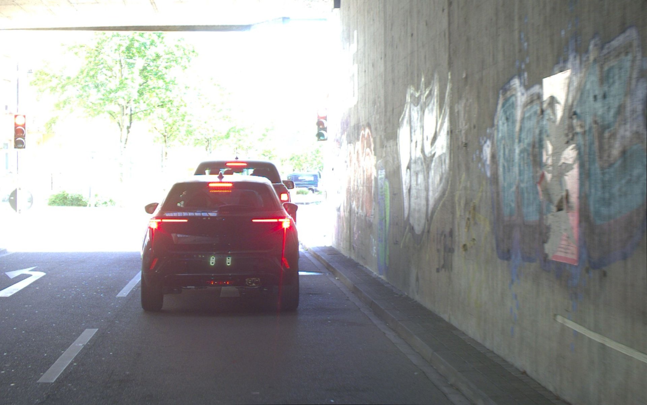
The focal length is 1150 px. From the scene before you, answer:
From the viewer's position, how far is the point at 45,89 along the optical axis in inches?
2456

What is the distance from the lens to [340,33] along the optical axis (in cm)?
2377

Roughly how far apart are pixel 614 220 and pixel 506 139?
278cm

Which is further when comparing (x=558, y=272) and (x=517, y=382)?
(x=517, y=382)

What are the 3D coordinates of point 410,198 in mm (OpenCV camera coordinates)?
(1110, 5, 14301)

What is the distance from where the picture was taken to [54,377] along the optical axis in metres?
8.88

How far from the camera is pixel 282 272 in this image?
1253 centimetres

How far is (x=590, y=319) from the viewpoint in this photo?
6.95m

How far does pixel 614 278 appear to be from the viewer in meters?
6.49

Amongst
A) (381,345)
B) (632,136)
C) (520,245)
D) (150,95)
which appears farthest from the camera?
(150,95)

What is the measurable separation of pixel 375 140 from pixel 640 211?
39.7ft

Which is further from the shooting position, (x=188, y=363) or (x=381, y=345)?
(x=381, y=345)

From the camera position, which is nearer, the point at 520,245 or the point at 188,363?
the point at 520,245

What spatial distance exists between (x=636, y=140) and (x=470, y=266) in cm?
453

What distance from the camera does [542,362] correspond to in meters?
8.09

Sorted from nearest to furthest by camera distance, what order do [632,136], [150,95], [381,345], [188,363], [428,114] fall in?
[632,136] < [188,363] < [381,345] < [428,114] < [150,95]

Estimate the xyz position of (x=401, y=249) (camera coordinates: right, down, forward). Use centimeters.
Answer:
(104, 67, 1511)

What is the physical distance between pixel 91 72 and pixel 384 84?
4843cm

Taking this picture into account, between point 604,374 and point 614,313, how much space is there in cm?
40

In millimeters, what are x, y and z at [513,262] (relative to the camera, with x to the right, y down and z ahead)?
(1493, 494, 8991)

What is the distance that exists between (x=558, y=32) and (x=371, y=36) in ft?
35.6

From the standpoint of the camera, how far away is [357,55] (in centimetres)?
2065

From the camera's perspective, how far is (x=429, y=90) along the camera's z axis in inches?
504
